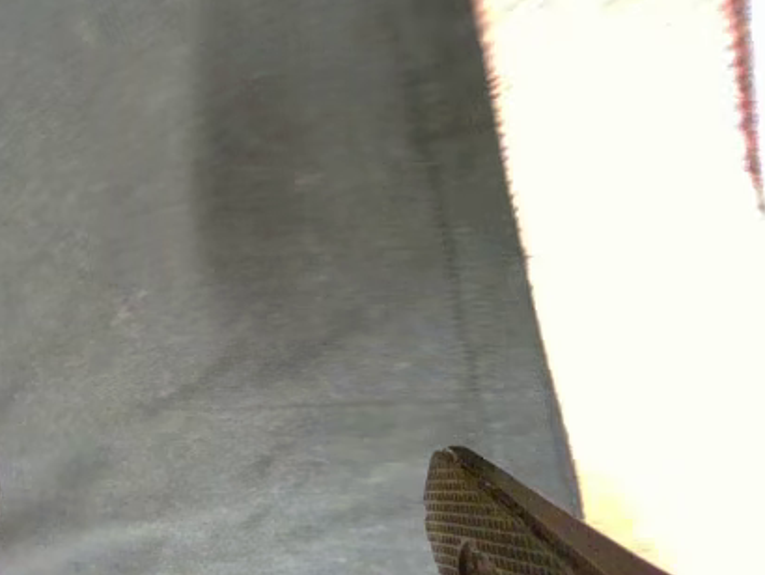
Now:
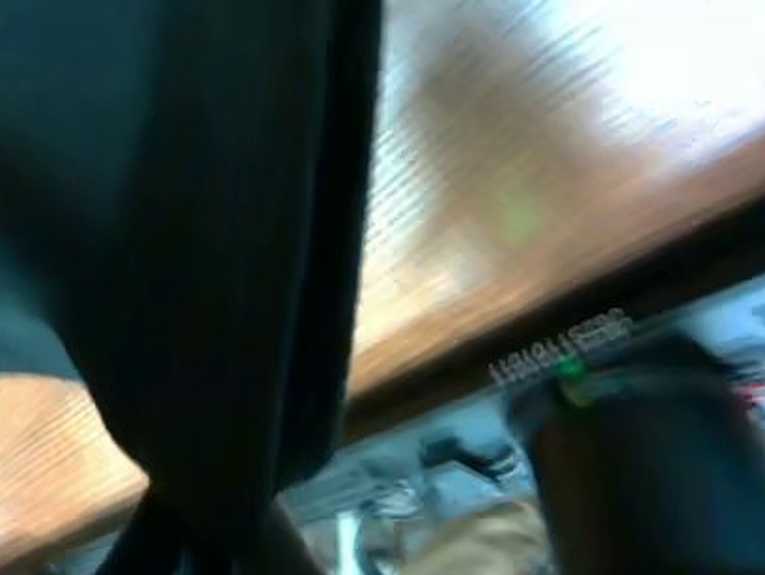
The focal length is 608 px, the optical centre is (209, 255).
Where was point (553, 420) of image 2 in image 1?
moved
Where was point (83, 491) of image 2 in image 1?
out of view
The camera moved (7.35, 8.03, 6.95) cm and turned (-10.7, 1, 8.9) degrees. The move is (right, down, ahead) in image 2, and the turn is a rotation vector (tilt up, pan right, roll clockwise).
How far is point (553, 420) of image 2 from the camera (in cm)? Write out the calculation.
Match in image 1: it moved, so can't triangulate
Depth by eye ≈ 16.7 cm
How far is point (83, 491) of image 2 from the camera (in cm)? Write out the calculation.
Match in image 1: out of view, so can't triangulate
Depth by eye ≈ 36.8 cm
